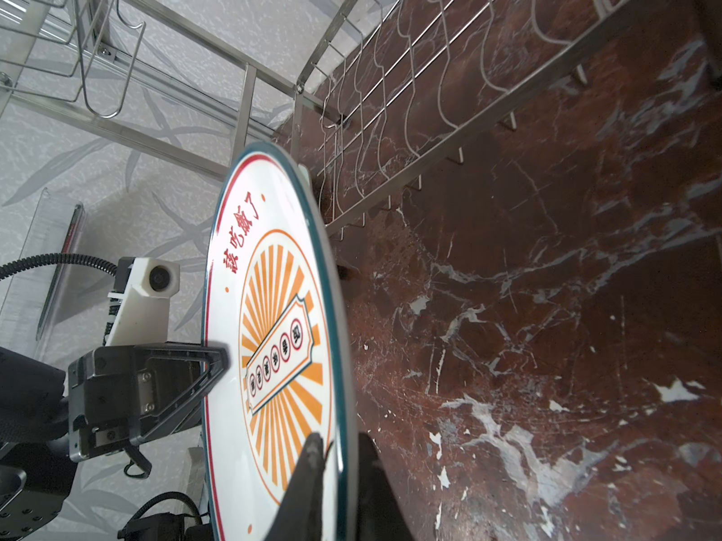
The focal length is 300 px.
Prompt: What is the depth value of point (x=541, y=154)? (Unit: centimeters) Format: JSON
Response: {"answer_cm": 22.4}

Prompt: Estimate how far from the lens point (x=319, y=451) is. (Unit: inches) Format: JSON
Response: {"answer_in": 3.3}

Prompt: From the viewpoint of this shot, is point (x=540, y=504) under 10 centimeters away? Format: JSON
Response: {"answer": false}

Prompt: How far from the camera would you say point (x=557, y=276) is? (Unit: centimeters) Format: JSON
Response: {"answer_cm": 20.0}

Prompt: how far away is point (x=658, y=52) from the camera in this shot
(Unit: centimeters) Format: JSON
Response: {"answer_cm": 18.7}

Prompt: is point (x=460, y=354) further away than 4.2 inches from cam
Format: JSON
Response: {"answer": true}

